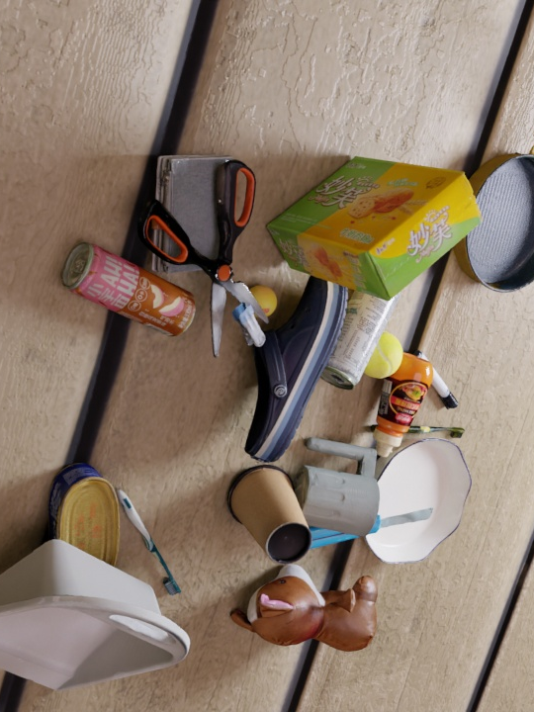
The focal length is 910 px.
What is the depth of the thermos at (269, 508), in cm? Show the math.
Edges: (249, 468), (285, 564)
True size across the line of sight ≈ 13.3 cm
Apparent size = √((285 − 249)² + (564 − 468)²) = 103 px
Depth = focal length × true size ÷ apparent size = 910 × 13.3 ÷ 103 = 117.5 cm
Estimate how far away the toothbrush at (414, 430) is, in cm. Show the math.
Edges: (367, 429), (464, 432)
True size across the line of sight ≈ 14.5 cm
Apparent size = √((464 − 367)² + (432 − 429)²) = 97 px
Depth = focal length × true size ÷ apparent size = 910 × 14.5 ÷ 97 = 136.0 cm
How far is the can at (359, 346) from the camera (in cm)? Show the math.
Edges: (373, 295), (341, 388)
True size across the line of sight ≈ 12.8 cm
Apparent size = √((373 − 341)² + (388 − 295)²) = 98 px
Depth = focal length × true size ÷ apparent size = 910 × 12.8 ÷ 98 = 118.9 cm
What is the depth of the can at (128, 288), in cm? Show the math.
Edges: (65, 259), (192, 320)
True size across the line of sight ≈ 15.7 cm
Apparent size = √((192 − 65)² + (320 − 259)²) = 141 px
Depth = focal length × true size ÷ apparent size = 910 × 15.7 ÷ 141 = 101.3 cm
